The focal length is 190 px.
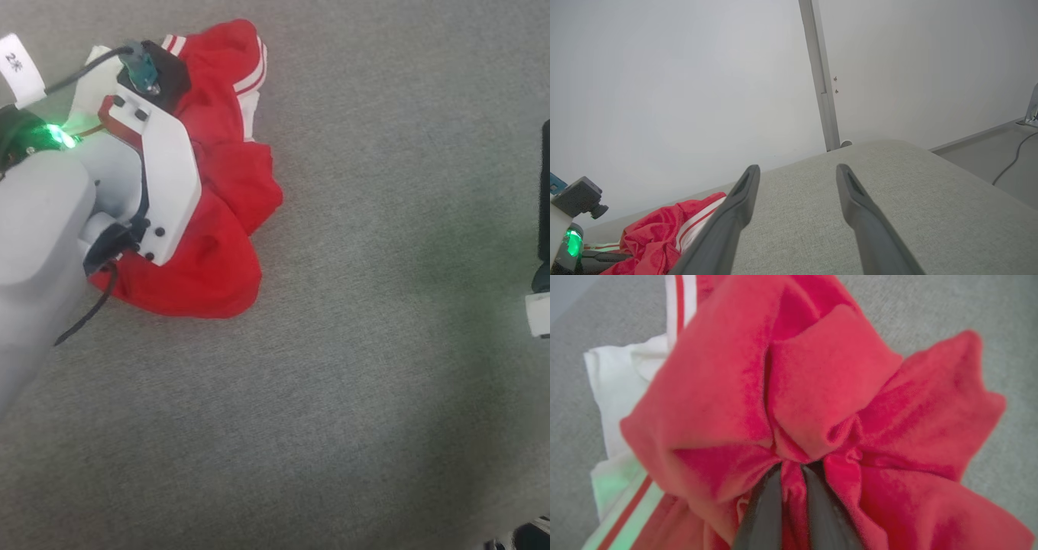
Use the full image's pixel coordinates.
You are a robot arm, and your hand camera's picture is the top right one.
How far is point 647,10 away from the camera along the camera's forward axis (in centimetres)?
39.6

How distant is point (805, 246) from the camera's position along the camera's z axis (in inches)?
8.66

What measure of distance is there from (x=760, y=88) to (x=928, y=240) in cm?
45.3

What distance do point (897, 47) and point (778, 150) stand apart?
0.516m

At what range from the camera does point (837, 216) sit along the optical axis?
0.821 feet

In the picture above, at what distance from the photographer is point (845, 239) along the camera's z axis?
21.8cm

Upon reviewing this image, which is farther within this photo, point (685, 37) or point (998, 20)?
point (998, 20)

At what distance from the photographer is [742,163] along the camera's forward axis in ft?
1.847

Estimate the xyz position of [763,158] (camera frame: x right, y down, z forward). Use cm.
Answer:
(-8.9, 6.8, 57.3)

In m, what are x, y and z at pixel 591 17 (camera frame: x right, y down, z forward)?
(-0.435, -0.256, 0.376)

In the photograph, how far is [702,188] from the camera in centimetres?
56.2

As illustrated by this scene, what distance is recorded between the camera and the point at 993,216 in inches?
7.96

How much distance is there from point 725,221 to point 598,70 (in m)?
0.570

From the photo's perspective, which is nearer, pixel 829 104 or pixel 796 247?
pixel 796 247

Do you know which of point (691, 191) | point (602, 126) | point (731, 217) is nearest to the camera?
point (731, 217)

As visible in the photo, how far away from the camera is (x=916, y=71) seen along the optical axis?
65.5 cm

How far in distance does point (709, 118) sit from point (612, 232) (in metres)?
0.309
